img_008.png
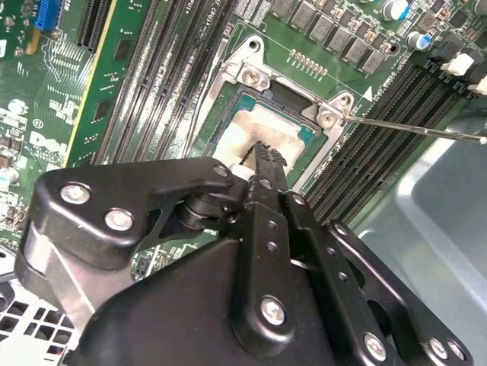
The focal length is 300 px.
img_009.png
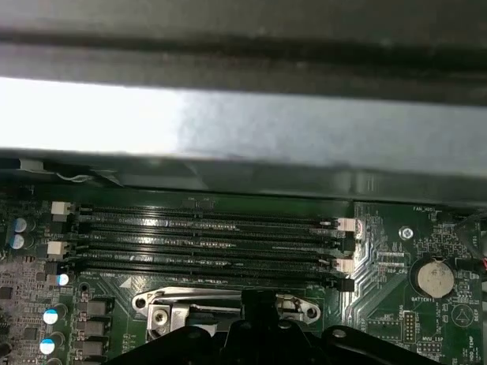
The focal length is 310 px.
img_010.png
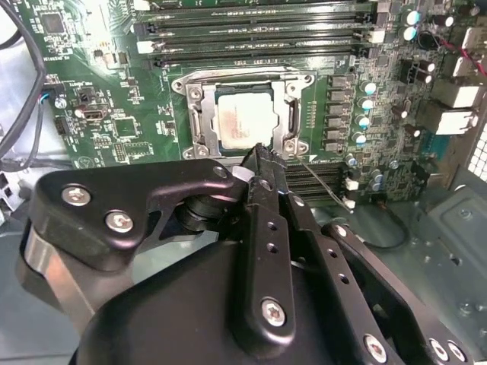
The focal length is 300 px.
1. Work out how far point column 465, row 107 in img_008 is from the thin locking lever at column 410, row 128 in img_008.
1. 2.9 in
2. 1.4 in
1. 2.9 in
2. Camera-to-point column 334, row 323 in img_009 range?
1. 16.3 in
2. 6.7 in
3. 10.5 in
2. 6.7 in
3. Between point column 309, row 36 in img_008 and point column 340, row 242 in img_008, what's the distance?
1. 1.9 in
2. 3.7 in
2. 3.7 in
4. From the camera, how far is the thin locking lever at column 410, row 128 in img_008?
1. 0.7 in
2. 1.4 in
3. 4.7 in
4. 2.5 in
3. 4.7 in
